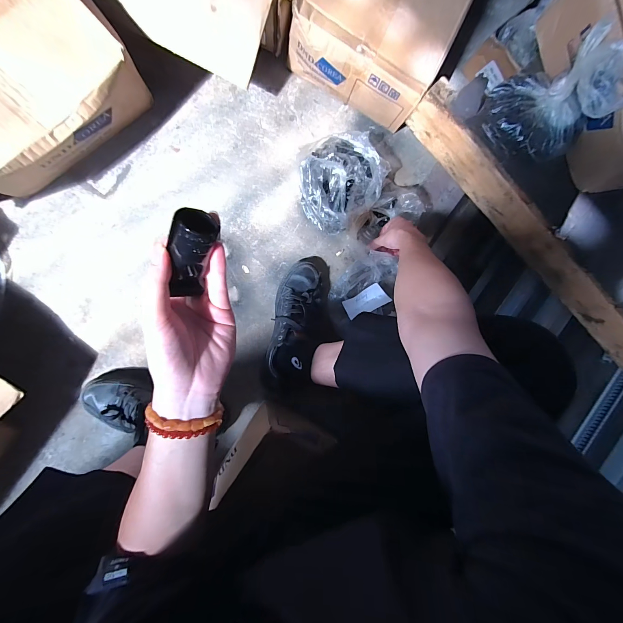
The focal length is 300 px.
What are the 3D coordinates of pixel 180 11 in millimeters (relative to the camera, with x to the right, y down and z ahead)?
(-225, -513, 509)

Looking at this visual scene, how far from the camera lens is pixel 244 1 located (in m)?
0.503

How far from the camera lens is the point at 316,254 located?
0.650 meters

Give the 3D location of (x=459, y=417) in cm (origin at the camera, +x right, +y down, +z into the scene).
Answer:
(10.9, 7.8, 21.9)

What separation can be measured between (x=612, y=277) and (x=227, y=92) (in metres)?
0.840

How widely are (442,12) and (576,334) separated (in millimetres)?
713

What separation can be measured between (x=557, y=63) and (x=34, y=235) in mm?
977

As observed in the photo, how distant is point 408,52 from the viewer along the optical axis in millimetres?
540

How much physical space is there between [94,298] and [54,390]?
20.9cm

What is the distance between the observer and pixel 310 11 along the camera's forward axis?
0.516 meters

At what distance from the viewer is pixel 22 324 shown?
567 millimetres

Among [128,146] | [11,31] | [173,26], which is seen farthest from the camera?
[128,146]

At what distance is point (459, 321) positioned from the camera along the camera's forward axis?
0.305 metres

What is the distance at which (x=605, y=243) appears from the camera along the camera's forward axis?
0.557 meters

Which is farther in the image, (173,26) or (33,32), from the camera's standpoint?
(173,26)

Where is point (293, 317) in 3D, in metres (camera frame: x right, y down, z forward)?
(-0.034, 0.011, 0.563)

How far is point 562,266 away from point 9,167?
958 millimetres

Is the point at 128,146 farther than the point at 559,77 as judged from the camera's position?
Yes

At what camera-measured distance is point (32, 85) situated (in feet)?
1.463

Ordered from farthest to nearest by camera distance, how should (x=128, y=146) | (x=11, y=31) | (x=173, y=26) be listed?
(x=128, y=146)
(x=173, y=26)
(x=11, y=31)

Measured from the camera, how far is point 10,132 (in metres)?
0.445

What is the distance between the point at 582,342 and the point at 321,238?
639 millimetres

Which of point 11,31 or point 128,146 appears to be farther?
point 128,146
